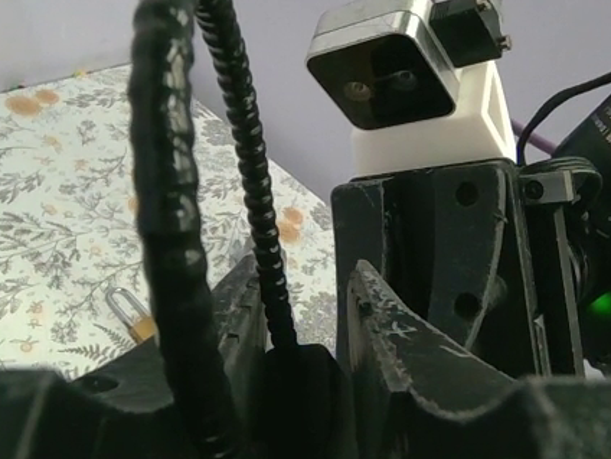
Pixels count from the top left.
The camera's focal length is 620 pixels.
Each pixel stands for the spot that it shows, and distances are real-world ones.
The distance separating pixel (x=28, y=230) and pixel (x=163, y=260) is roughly 61.4cm.
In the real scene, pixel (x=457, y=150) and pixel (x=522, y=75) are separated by 58.7cm, point to point.
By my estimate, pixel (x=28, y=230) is 61.8cm from the camera.
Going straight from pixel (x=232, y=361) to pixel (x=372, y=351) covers 2.1cm.
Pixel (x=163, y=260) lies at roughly 6.2cm from the camera.
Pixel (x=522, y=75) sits 73.1cm from the camera.
